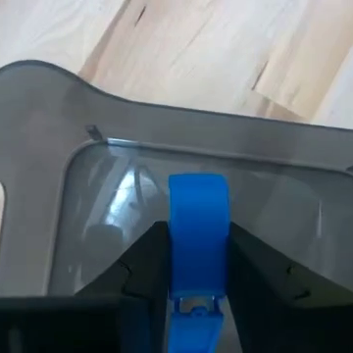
1. Where is the grey bin at [16, 147] left-right relative to the gripper fingers, and how far? In millimeters, please. Leave out the unit. Count right as positive.
-67
2. How far off is the upright tape at [198, 235] from whoever took this picture? In millimeters, please. Leave out the unit.
94
3. How much more must the gripper move forward for its fingers to be level with the grey bin at [16, 147]? In millimeters, please. Leave out the unit.
16
4. To get the grey bin at [16, 147] straight ahead of the gripper, up or down in its camera view?
up
